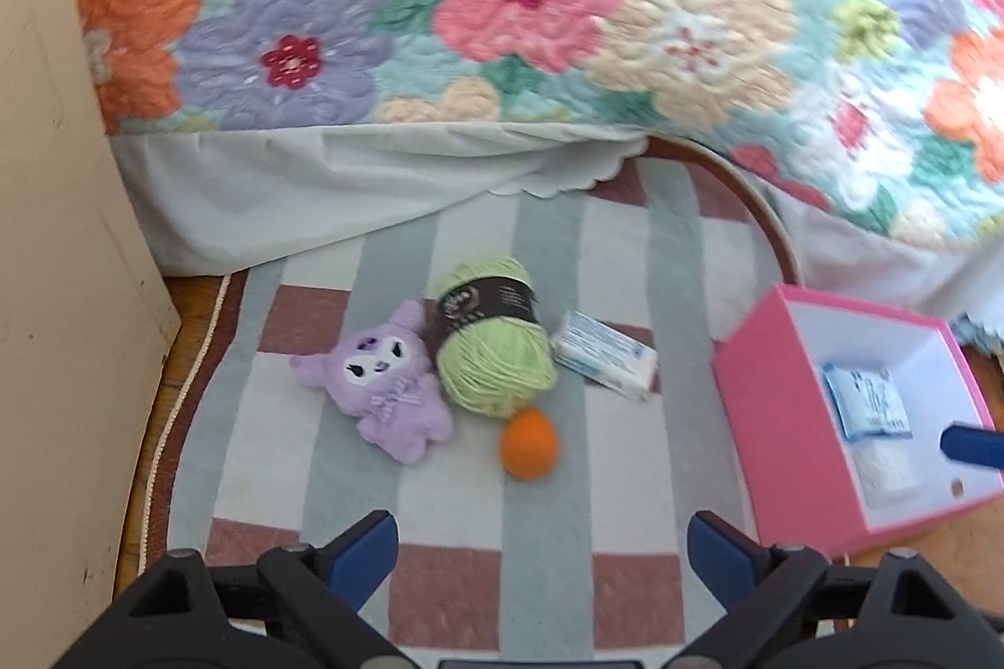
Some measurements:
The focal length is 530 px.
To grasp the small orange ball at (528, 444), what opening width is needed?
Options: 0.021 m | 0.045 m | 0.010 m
0.045 m
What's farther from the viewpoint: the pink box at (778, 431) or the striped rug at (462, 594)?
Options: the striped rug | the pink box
the pink box
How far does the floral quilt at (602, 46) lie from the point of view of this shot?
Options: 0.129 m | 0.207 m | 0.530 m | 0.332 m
0.332 m
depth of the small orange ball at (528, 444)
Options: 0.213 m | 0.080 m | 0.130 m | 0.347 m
0.347 m
